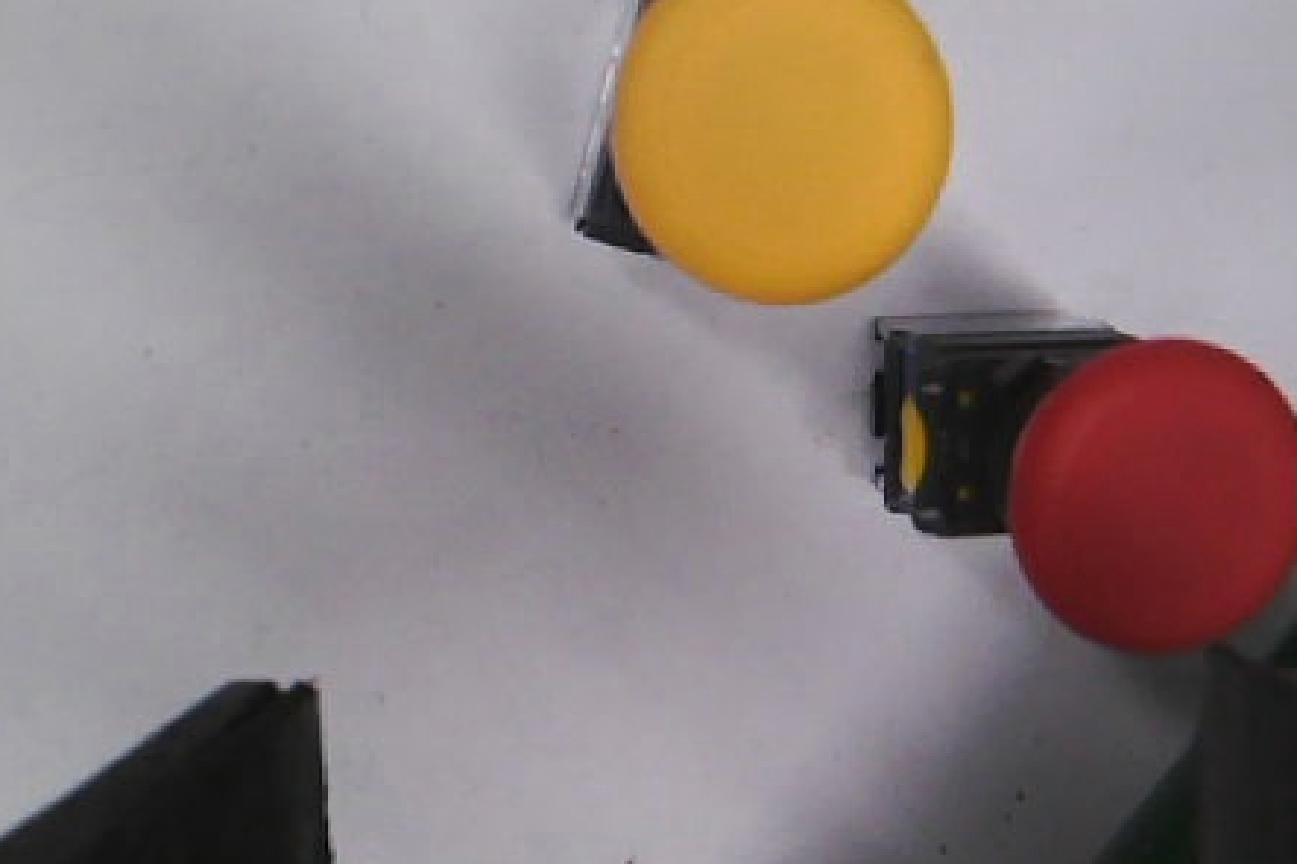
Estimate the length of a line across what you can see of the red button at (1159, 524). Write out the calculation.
Physical span ~ 3.8 cm
Edges: (1159, 341), (1159, 651)
Span in the image = 651 - 341 = 310 px
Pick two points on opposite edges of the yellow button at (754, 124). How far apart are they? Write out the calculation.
Physical span ~ 3.7 cm
Edges: (616, 124), (950, 124)
Span in the image = 950 - 616 = 334 px
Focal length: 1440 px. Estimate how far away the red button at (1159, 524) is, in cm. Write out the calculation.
Distance from the camera = focal length * physical span / span in the image = 1440 * 3.8 / 310 = 17.7 cm
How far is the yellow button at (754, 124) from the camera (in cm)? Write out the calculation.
Distance from the camera = focal length * physical span / span in the image = 1440 * 3.7 / 334 = 16.0 cm
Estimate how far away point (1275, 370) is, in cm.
25.9
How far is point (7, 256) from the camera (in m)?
0.21
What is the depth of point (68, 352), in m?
0.22
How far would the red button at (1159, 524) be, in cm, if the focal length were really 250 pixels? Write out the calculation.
Distance from the camera = focal length * physical span / span in the image = 250 * 3.8 / 310 = 3.1 cm
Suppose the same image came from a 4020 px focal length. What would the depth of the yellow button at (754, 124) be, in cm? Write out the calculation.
Distance from the camera = focal length * physical span / span in the image = 4020 * 3.7 / 334 = 44.5 cm
